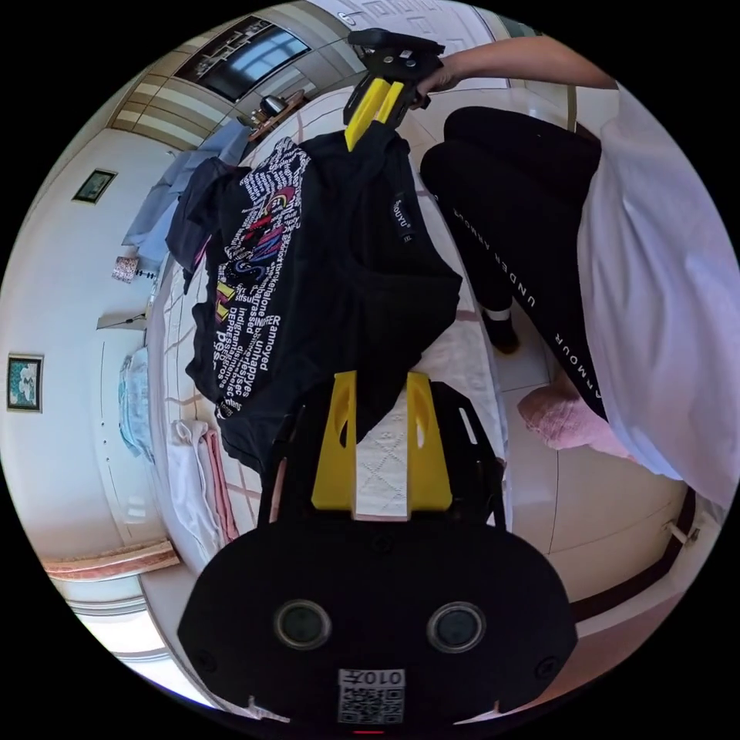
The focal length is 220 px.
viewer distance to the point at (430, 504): 6.0 cm
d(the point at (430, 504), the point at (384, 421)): 11.2 cm
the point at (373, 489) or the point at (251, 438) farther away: the point at (251, 438)
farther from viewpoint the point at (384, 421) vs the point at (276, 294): the point at (276, 294)
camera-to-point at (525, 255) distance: 17.4 cm
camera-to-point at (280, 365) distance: 19.3 cm
